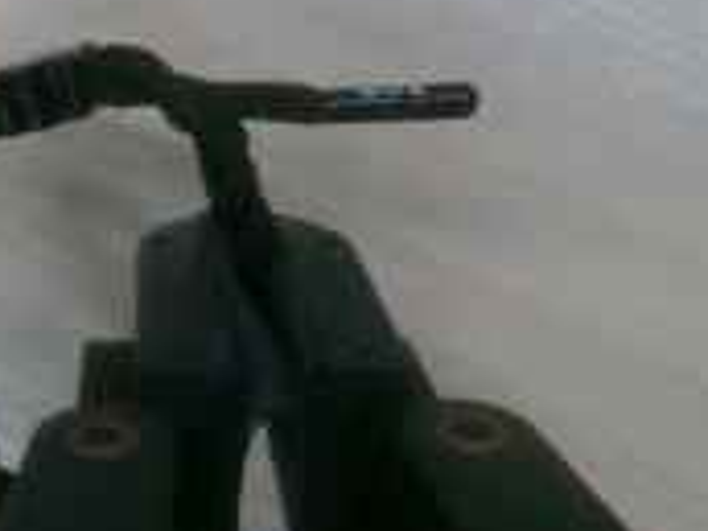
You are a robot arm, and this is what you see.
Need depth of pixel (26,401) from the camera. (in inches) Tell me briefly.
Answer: Roughly 5.9 inches.
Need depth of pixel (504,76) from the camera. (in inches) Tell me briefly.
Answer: About 5.7 inches.
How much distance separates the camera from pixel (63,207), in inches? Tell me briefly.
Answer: It's roughly 5.6 inches from the lens.
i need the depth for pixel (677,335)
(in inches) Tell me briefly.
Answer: 6.2 inches, roughly.
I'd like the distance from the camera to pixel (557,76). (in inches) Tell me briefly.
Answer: About 5.8 inches.
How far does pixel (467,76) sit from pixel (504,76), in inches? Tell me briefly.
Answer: 0.2 inches or so.
